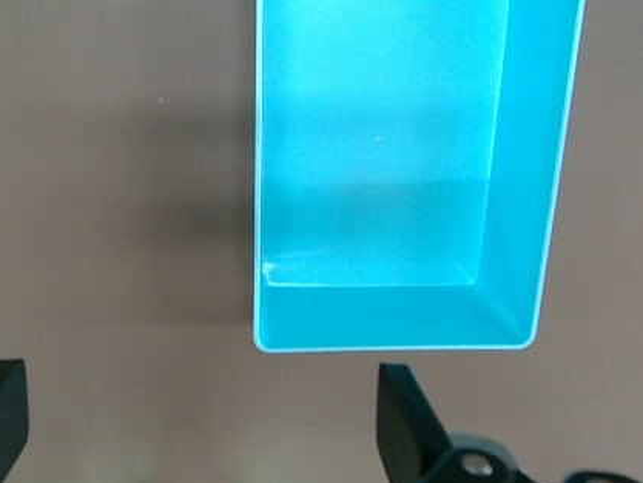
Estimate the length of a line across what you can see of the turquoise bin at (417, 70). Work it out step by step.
Real size ≈ 25.6 cm
Opposite edges: (257, 151), (562, 153)
Size in the image = √((562 − 257)² + (153 − 151)²) = 305 px
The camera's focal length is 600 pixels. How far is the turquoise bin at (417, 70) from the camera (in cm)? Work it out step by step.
Depth = focal length × real size / size in the image = 600 × 25.6 / 305 = 50.4 cm
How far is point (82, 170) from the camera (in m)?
0.560
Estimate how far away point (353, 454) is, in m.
0.648
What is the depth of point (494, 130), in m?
0.559
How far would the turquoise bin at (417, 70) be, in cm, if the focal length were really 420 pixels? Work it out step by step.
Depth = focal length × real size / size in the image = 420 × 25.6 / 305 = 35.3 cm
